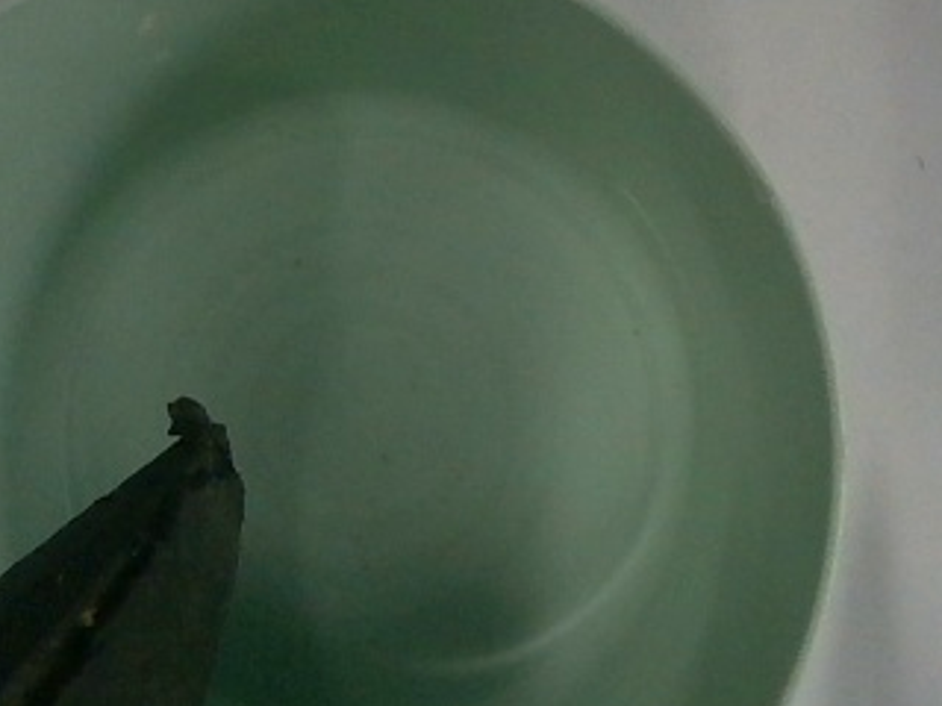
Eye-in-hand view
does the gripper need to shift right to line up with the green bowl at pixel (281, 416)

No.

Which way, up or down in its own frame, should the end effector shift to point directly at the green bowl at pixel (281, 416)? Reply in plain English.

To aim directly at the green bowl at pixel (281, 416), the end effector must shift, in its own frame, down.

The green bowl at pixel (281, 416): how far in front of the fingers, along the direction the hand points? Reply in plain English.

The along-axis distance from the fingertips to the green bowl at pixel (281, 416) works out to 5.0 cm.

